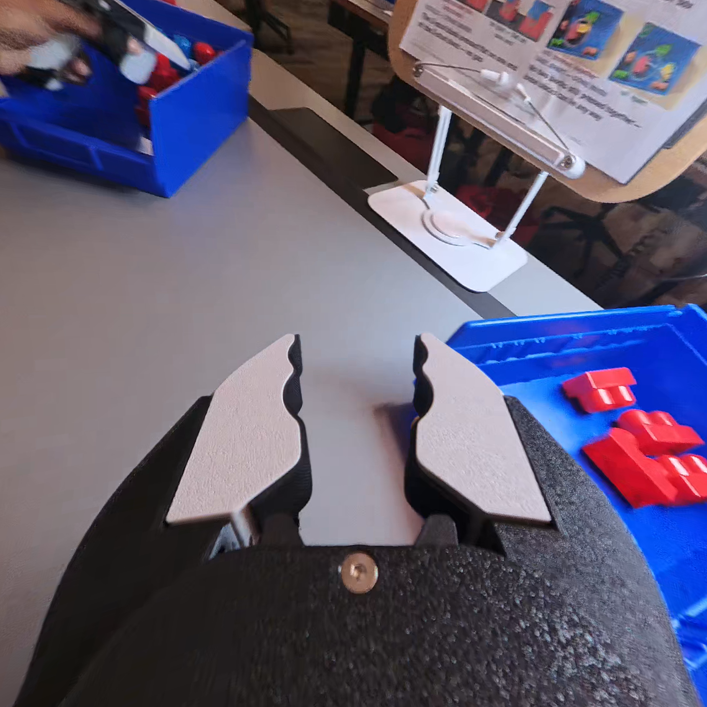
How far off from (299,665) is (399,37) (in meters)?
0.511

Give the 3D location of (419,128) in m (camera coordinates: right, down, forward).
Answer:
(0.417, -1.414, 1.941)

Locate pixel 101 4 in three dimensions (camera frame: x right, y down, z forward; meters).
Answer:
(-0.229, -0.319, 0.290)

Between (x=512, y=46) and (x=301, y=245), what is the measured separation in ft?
0.927

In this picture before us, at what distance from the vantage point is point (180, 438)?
0.079m

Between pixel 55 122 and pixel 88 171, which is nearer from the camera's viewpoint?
pixel 88 171

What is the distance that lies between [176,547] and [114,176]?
450 mm

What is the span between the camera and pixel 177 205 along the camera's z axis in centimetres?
37.4

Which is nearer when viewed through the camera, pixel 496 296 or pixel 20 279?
pixel 20 279

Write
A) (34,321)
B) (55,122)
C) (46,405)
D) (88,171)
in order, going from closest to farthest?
(46,405), (34,321), (88,171), (55,122)

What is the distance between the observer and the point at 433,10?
0.321m

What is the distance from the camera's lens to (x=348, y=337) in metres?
0.320

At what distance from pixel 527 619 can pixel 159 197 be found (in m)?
0.474

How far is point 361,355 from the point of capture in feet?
1.023

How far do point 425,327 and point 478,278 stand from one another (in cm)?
13.0

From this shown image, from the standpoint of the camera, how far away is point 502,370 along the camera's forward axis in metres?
0.293

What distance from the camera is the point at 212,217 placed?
1.232 ft

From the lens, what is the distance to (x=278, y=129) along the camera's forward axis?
526 millimetres

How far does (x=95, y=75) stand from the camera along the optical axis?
0.430m

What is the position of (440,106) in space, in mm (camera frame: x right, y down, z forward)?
(105, -294, 368)

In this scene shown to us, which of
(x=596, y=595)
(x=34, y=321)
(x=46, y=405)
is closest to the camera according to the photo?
(x=596, y=595)

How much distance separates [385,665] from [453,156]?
2816 millimetres

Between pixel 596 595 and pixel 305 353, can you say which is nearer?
pixel 596 595
